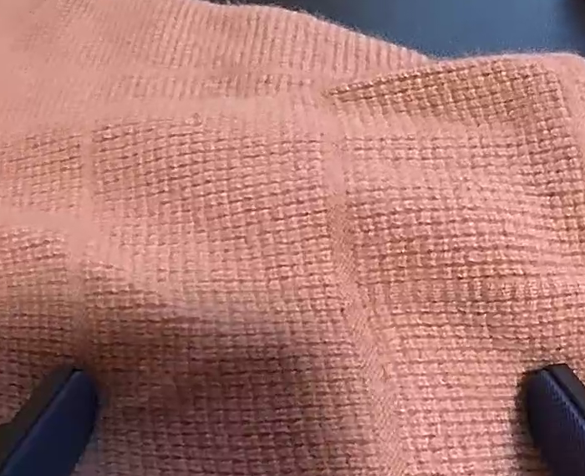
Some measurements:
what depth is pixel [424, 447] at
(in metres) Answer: 0.097
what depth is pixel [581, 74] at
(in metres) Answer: 0.128
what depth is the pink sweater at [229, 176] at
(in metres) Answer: 0.132
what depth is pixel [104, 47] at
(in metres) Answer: 0.183
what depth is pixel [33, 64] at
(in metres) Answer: 0.182
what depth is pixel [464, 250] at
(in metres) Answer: 0.112
